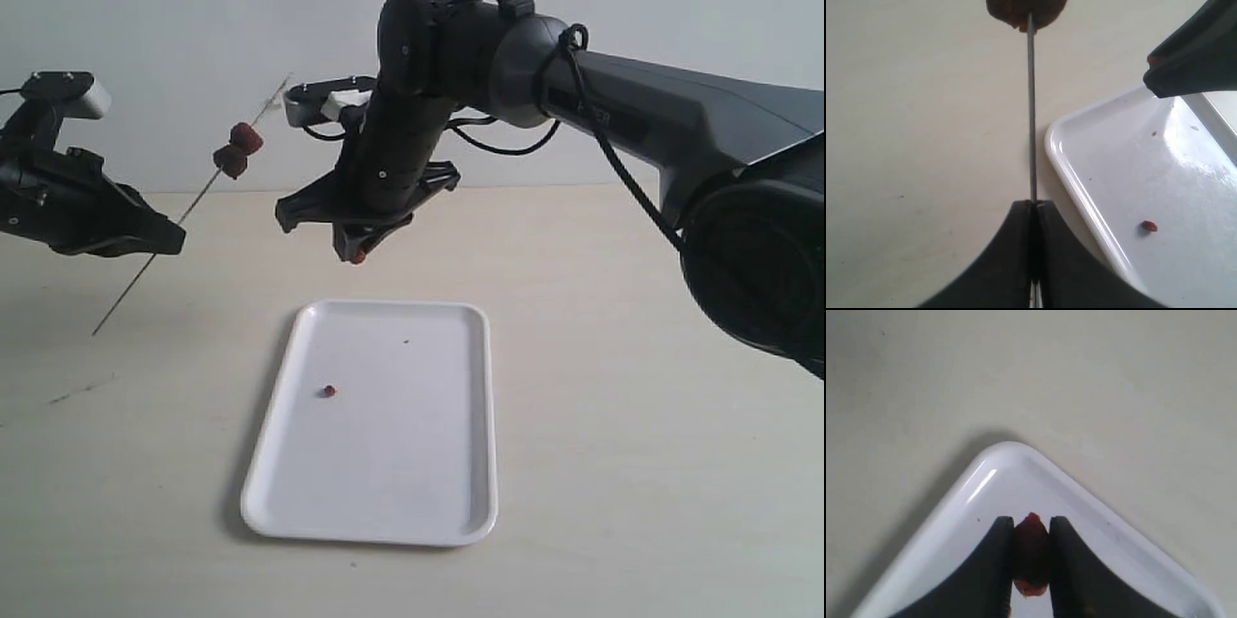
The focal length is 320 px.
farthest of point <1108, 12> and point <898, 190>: point <1108, 12>
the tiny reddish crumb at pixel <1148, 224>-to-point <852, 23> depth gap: 42 millimeters
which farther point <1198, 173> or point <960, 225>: point <1198, 173>
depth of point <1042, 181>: 280 millimeters
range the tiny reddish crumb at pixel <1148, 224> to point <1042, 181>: 98 millimeters
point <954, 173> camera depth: 270 millimeters
